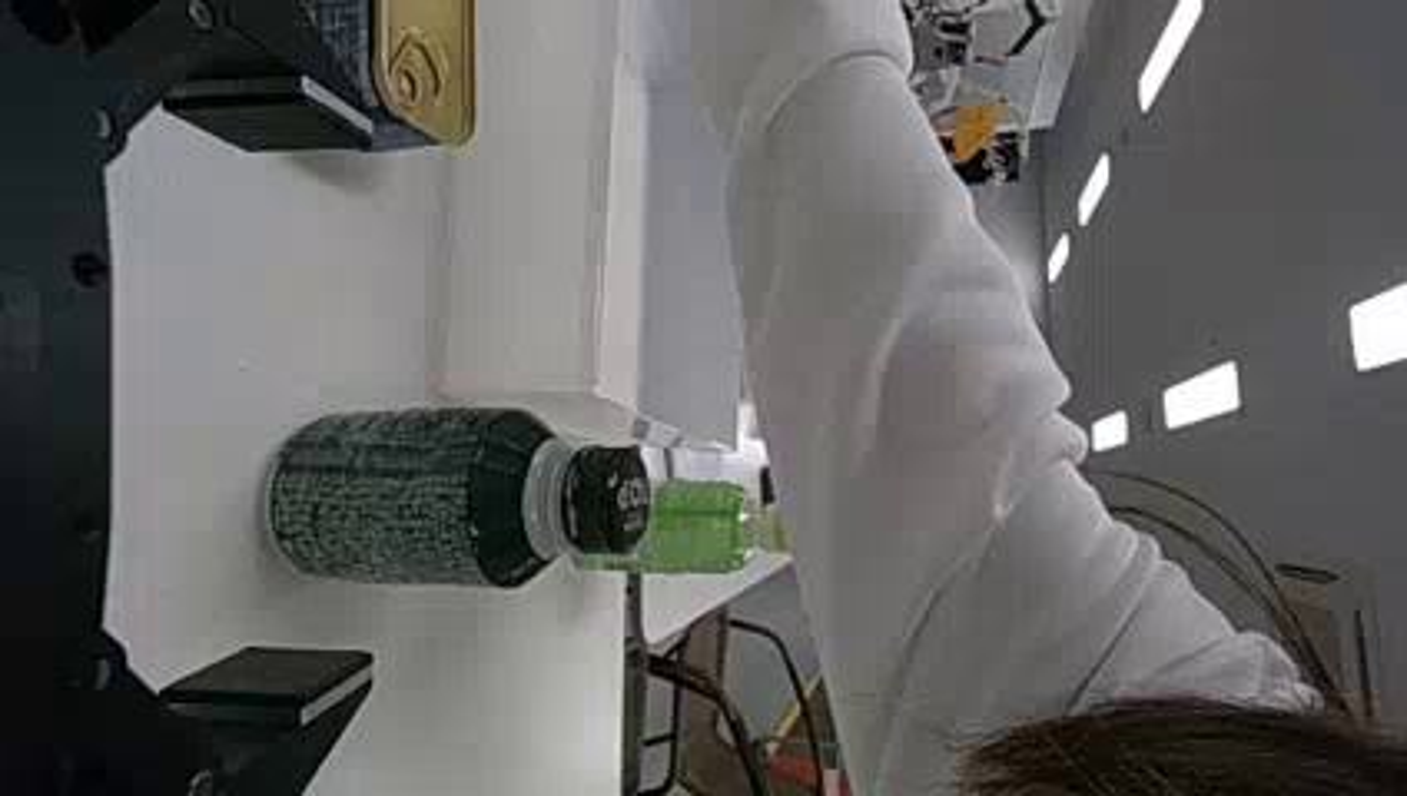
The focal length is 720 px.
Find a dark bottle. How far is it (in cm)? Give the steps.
Position in the image: (426, 495)
Edges: (459, 409), (459, 582)
Span in the image = 582 - 409 = 173 px
Physical span ≈ 5.8 cm
Distance = focal length × physical span / span in the image = 720 × 5.8 / 173 = 24.1 cm
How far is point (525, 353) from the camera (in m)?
0.320
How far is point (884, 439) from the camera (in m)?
0.233
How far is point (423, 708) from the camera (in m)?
0.331
